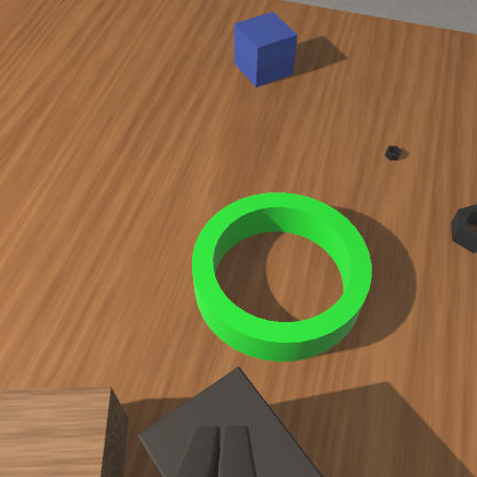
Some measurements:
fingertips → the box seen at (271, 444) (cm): 4.4
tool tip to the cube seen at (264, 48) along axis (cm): 25.3
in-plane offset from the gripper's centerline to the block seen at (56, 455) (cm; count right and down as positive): (-6.8, 2.8)
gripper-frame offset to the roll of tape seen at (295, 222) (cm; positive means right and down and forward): (3.5, -5.3, 16.9)
